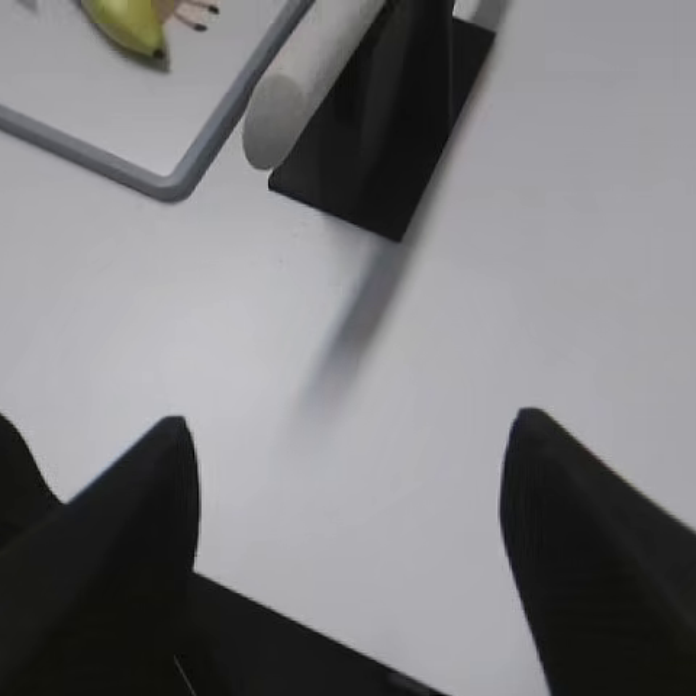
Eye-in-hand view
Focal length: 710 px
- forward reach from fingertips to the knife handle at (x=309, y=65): 136 millimetres
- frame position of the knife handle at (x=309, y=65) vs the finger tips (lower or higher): higher
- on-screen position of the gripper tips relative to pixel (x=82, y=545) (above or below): above
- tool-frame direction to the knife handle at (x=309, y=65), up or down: up
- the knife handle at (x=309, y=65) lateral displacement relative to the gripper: 11 millimetres left
